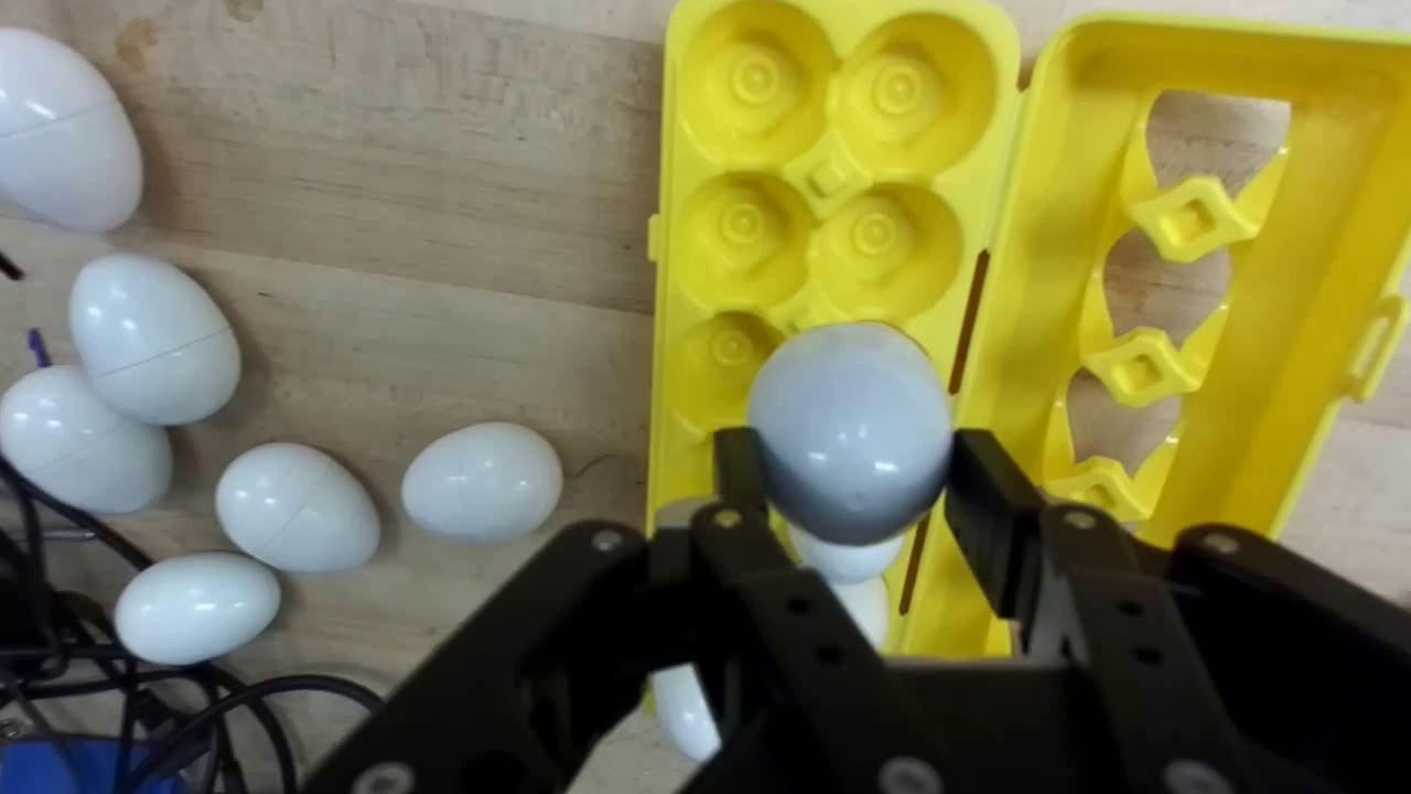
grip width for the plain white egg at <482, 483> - 5.8 cm
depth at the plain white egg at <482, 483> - 29.3 cm
